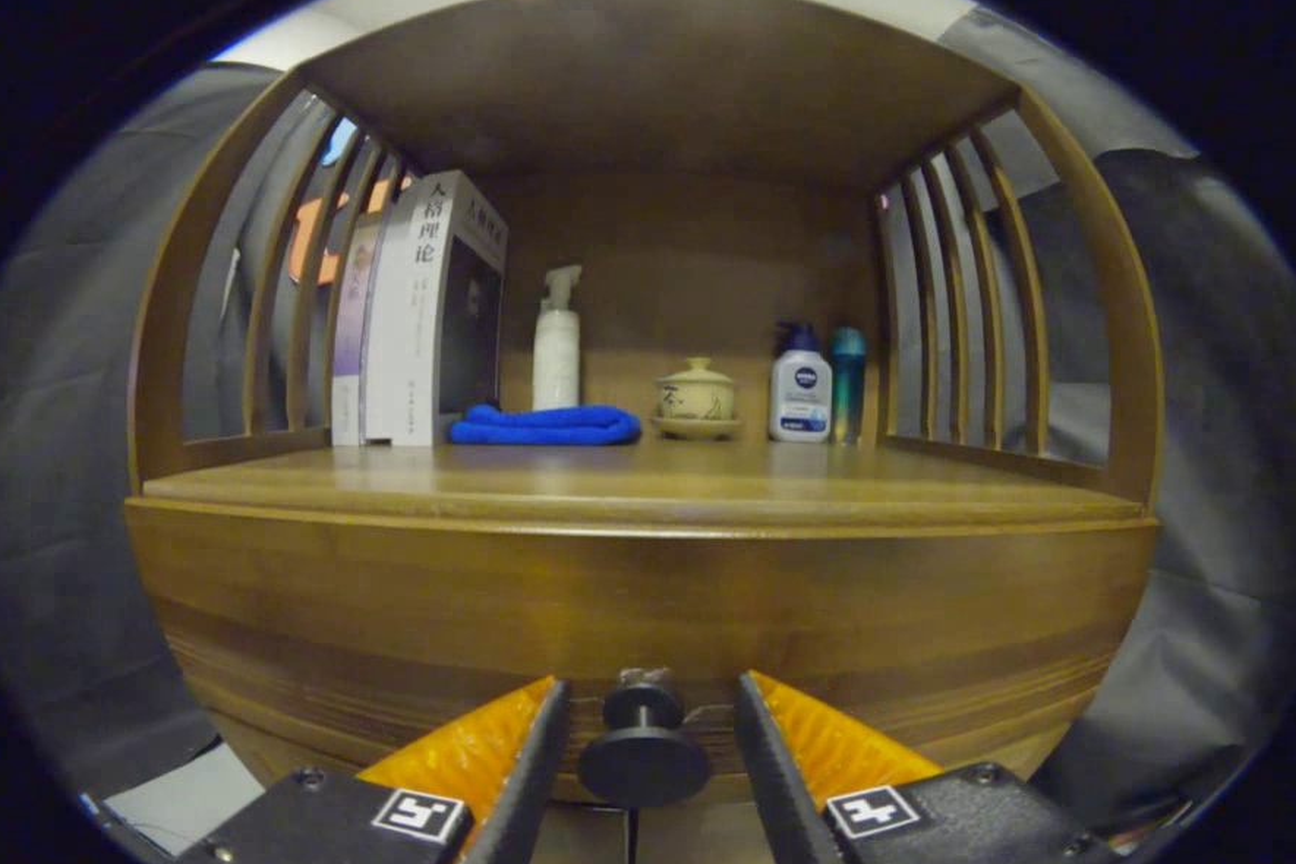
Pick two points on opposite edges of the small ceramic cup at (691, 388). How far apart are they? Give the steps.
Real span: about 6.6 cm
Endpoints: (659, 388), (734, 388)
Span in pixels = 734 - 659 = 75 px
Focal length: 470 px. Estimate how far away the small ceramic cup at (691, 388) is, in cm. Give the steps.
Depth = focal length * real span / span in pixels = 470 * 6.6 / 75 = 41.4 cm
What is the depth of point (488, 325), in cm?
42.1
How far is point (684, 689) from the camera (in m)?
0.145
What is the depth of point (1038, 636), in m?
0.148
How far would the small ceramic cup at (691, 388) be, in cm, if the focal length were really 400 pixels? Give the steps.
Depth = focal length * real span / span in pixels = 400 * 6.6 / 75 = 35.2 cm
